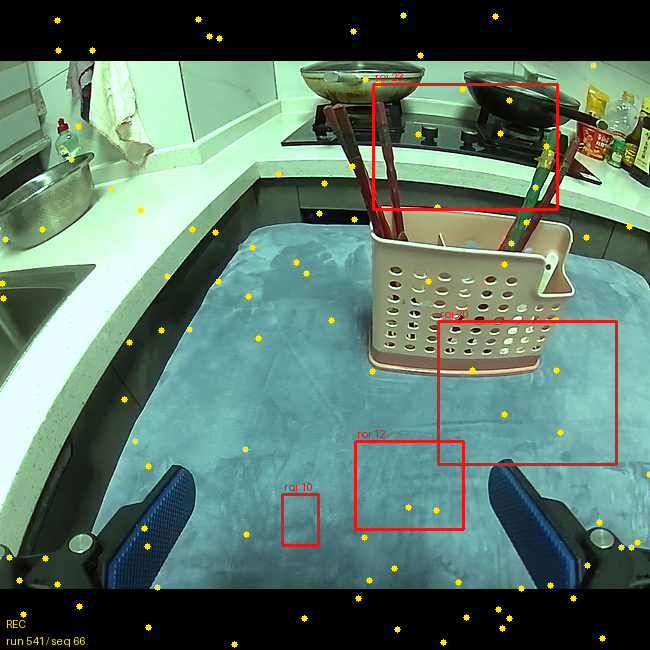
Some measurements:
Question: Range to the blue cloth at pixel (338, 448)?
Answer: 29.8 centimetres

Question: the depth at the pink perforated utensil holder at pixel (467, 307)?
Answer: 28.3 centimetres

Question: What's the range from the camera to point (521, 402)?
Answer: 31.2 centimetres

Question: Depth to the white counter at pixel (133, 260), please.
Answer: 43.7 centimetres

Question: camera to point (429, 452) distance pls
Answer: 28.7 centimetres

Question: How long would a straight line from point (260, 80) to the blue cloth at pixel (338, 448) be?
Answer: 111.7 centimetres

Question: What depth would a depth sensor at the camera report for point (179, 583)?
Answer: 21.6 centimetres

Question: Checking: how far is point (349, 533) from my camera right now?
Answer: 24.4 centimetres

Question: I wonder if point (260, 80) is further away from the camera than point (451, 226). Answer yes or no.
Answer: yes

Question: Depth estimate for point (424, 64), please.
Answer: 91.9 centimetres

